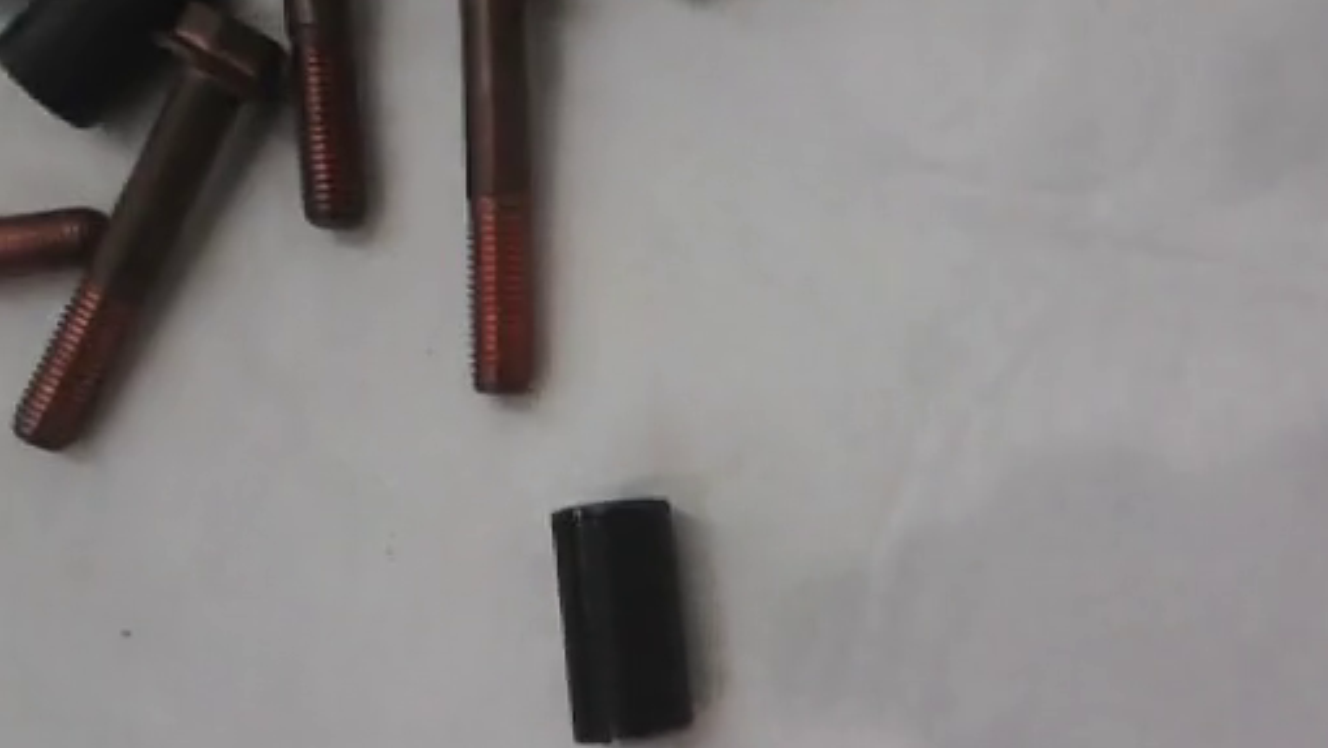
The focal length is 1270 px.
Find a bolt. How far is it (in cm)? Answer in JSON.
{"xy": [233, 61], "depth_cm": 20.7}
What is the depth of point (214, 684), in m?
0.207
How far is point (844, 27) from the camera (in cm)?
21.1
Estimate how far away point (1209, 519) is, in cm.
19.7
